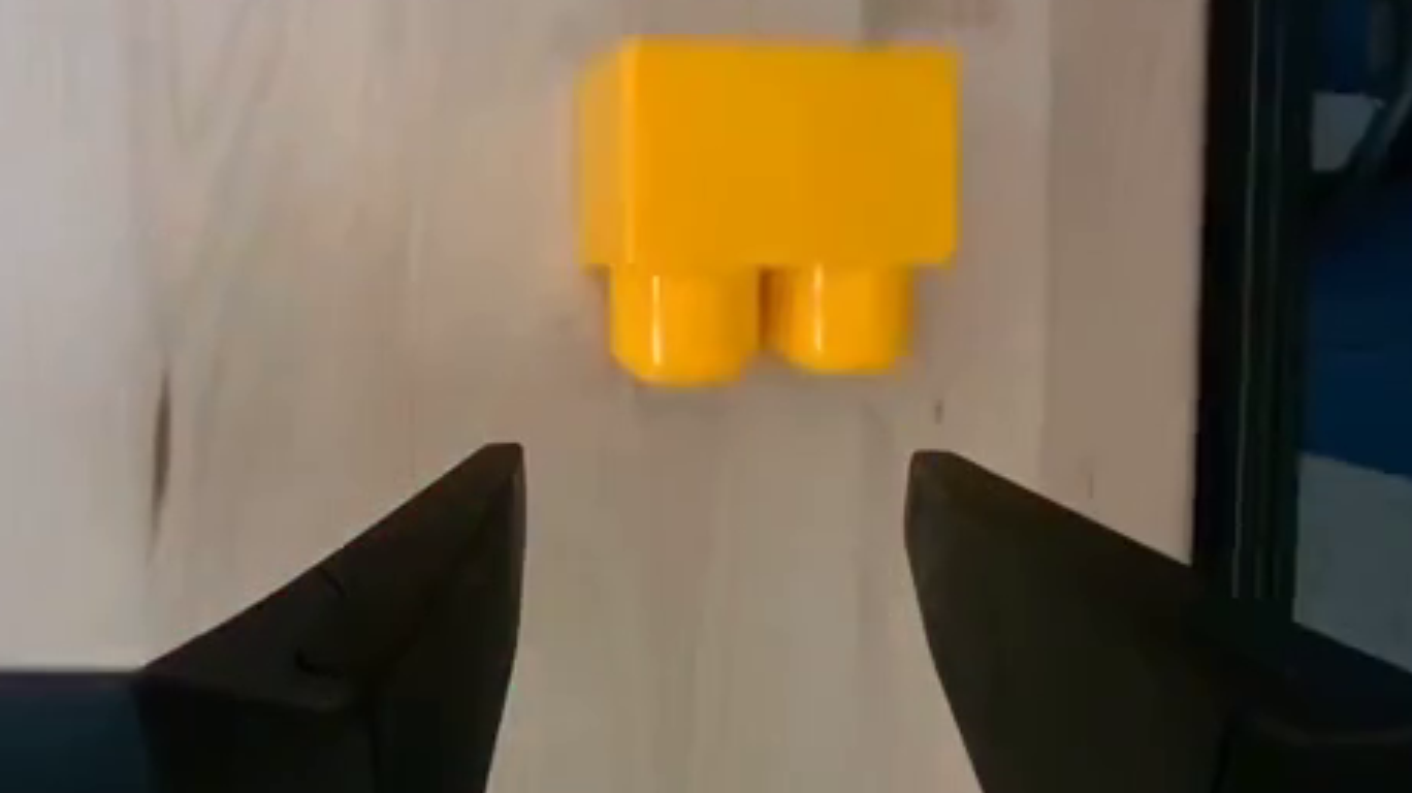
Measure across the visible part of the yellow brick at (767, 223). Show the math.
Actual size ≈ 5.4 cm
Opposite edges: (767, 41), (767, 351)
Size in the image = 351 − 41 = 310 px
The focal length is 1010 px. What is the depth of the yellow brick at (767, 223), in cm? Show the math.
Distance from the camera = focal length × actual size / size in the image = 1010 × 5.4 / 310 = 17.6 cm
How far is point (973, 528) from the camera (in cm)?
8.8
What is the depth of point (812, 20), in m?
0.205
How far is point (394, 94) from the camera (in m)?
0.182
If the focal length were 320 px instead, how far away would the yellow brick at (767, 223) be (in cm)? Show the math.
Distance from the camera = focal length × actual size / size in the image = 320 × 5.4 / 310 = 5.6 cm
